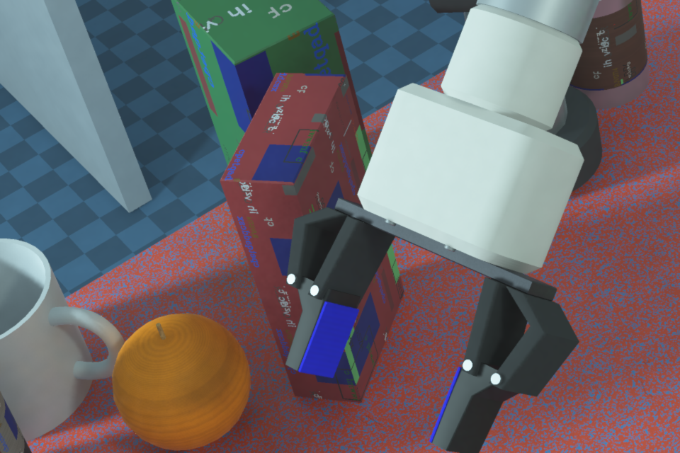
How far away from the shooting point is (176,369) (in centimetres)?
87.2

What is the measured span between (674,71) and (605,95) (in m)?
0.053

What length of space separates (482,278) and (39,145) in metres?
1.774

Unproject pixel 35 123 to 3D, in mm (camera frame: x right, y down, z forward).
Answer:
(-485, -164, 2689)

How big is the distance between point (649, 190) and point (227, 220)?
0.261 meters

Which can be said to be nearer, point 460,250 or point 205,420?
point 460,250

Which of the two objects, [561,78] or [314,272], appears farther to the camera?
[314,272]

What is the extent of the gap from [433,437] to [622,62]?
1.332 ft

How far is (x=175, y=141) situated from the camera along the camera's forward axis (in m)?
2.575

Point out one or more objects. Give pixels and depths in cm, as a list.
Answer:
- box (295, 180): 81.1 cm

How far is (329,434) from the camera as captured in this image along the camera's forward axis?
2.959ft

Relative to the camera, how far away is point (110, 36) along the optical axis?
2.829 meters

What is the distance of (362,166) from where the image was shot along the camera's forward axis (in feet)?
2.932

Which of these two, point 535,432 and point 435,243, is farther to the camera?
point 535,432

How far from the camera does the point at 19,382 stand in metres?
0.920

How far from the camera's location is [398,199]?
0.715 m

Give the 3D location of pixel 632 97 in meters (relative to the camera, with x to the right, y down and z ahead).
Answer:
(0.182, -0.081, 1.051)

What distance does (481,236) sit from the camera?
2.252 feet
